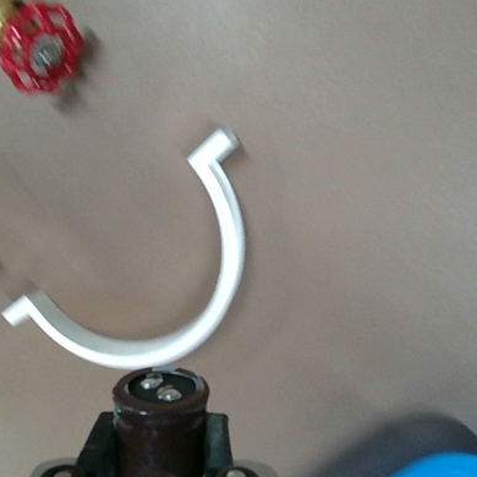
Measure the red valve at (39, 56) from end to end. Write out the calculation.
True span ≈ 4.7 cm
Opposite edges: (32, 92), (50, 4)
Span in pixels = √((50 − 32)² + (92 − 4)²) = 90 px
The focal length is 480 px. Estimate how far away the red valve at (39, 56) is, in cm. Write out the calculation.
Distance from the camera = focal length × true span ÷ span in pixels = 480 × 4.7 ÷ 90 = 25.1 cm
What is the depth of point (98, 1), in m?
0.280
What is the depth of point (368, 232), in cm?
27.6
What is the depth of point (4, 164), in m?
0.326
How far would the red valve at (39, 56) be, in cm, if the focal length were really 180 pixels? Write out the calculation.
Distance from the camera = focal length × true span ÷ span in pixels = 180 × 4.7 ÷ 90 = 9.4 cm
